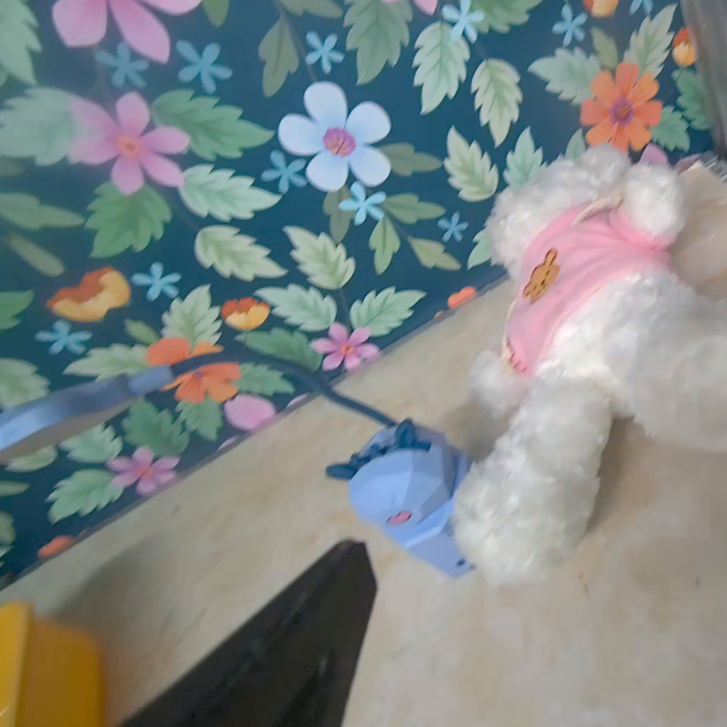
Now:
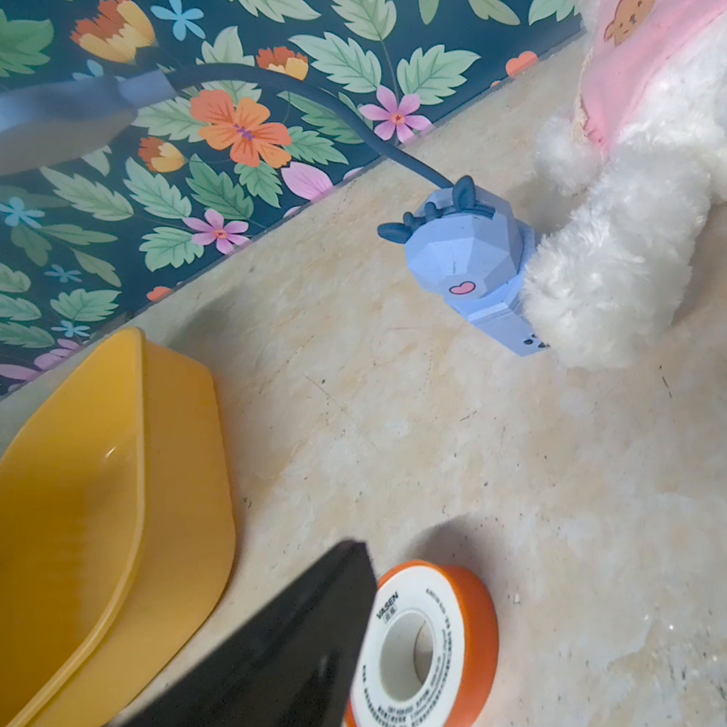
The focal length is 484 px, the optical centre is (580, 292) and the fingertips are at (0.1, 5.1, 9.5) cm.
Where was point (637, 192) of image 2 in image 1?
[548, 421]
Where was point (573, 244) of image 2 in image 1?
[496, 471]
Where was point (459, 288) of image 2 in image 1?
[396, 518]
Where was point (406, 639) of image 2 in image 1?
out of view
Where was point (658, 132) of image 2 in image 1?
[565, 368]
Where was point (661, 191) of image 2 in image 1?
[567, 419]
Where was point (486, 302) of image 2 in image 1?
[421, 528]
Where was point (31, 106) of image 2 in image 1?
[64, 408]
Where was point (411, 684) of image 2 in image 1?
out of view
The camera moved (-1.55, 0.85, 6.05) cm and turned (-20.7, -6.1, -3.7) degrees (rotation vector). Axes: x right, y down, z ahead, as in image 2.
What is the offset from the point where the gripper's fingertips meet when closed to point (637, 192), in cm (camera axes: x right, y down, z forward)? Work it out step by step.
In image 1: (548, 421)
Lens distortion: small, but non-square pixels can throw off triangulation
Depth ≈ 21.5 cm
Right of the camera ≈ 2.5 cm
Down from the camera ≈ -4.2 cm
Offset = (right, down, depth) - fingertips = (2.5, -4.2, 21.5) - (0.1, 5.1, 9.5) = (2.4, -9.3, 12.0) cm
Would the fingertips close on that exact spot? no
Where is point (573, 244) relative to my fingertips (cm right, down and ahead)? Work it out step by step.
In image 1: (496, 471)
Lens distortion: small, but non-square pixels can throw off triangulation
Depth ≈ 20.7 cm
Right of the camera ≈ -0.3 cm
Down from the camera ≈ -1.9 cm
Offset = (right, down, depth) - fingertips = (-0.3, -1.9, 20.7) - (0.1, 5.1, 9.5) = (-0.4, -7.0, 11.2) cm
Would the fingertips close on that exact spot? no
